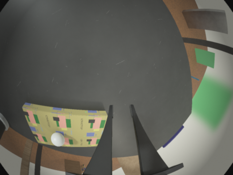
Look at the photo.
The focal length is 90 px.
the book at <66, 124> observed depth: 19 centimeters.
lateral correction for the book at <66, 124>: Left.
